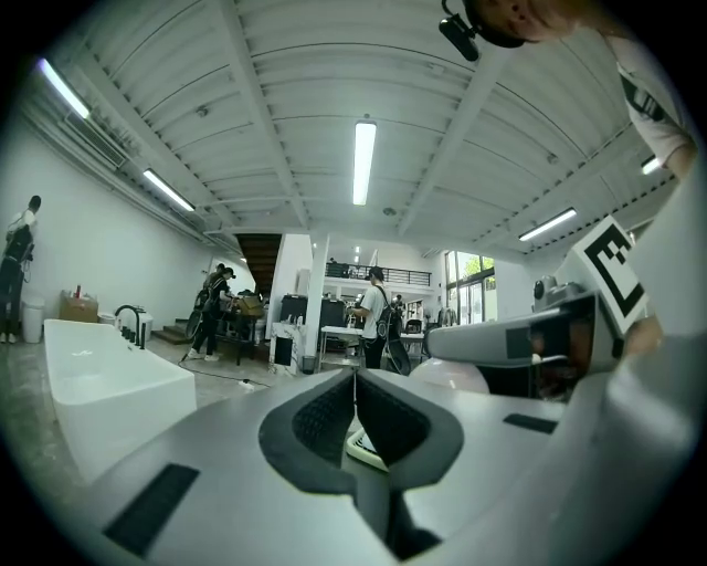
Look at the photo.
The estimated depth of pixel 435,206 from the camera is 258 cm.
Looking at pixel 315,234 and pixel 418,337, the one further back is pixel 315,234.
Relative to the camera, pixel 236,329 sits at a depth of 287 cm.
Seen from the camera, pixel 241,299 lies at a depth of 306 cm.
